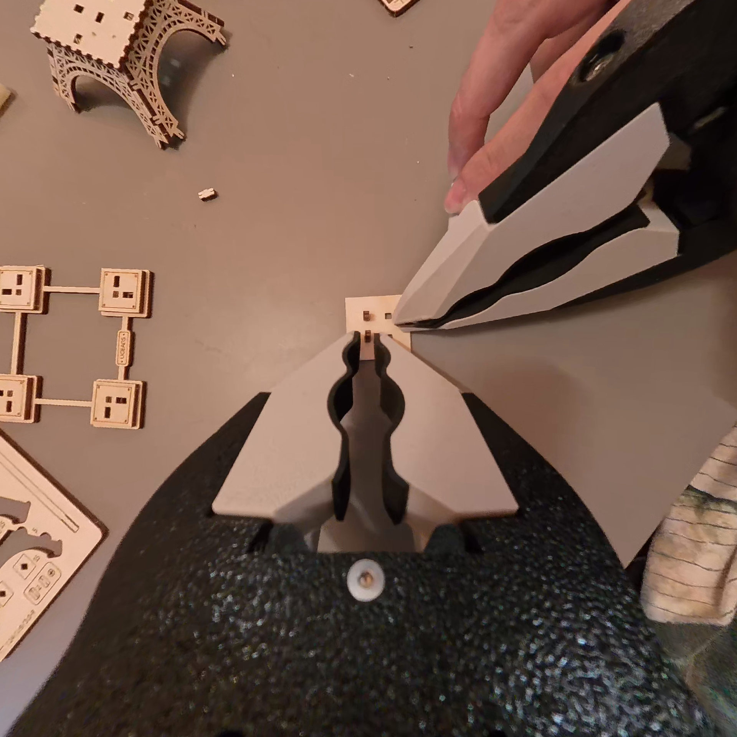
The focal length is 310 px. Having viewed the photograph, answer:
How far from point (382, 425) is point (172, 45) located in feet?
0.77

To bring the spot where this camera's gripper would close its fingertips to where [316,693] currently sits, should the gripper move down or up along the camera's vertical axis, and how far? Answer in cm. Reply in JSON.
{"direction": "down", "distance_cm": 5.6}

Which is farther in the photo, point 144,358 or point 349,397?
point 144,358

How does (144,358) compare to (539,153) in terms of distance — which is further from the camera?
(144,358)

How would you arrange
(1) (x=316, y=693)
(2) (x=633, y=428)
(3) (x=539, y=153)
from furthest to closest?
(2) (x=633, y=428)
(3) (x=539, y=153)
(1) (x=316, y=693)

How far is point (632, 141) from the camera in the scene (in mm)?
74

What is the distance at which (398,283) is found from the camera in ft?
0.52

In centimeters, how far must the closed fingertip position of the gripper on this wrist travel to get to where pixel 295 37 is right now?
16.7

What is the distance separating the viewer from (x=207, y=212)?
0.540 feet

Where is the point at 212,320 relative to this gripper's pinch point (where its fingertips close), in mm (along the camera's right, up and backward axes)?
(-82, 11, -10)

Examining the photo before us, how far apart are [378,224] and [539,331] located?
9.7 cm

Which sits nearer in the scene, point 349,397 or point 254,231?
point 349,397

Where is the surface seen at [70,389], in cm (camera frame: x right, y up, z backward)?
(-16.0, -1.1, -16.6)

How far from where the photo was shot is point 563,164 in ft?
0.26

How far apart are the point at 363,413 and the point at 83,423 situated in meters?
0.15

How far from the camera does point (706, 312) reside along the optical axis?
0.15m

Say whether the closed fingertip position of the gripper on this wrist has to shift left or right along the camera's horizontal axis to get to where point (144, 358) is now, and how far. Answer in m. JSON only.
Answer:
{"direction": "left", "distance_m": 0.119}

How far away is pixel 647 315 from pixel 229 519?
194 mm

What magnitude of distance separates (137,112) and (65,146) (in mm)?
54

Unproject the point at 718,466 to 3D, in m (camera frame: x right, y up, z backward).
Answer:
(0.203, -0.057, -0.179)

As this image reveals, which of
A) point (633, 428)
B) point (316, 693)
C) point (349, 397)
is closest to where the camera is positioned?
point (316, 693)

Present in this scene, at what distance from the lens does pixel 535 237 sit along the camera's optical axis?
9.7 cm

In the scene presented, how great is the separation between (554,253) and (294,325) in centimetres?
11.8

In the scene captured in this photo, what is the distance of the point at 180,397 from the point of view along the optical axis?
0.533 ft

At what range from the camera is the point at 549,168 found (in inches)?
3.10

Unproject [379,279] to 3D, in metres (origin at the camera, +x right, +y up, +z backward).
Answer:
(0.005, 0.046, -0.158)

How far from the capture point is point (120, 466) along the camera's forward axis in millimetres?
163
